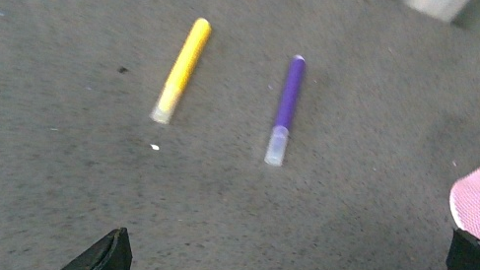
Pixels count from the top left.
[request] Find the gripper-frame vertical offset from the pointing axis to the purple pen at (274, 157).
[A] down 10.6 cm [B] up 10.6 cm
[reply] A
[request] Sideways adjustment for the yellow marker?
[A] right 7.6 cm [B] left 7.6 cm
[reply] B
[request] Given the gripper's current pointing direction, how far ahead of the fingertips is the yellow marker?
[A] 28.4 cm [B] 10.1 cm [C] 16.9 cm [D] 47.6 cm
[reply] A
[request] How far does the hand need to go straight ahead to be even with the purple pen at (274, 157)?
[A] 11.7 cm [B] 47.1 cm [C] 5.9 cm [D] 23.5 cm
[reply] D
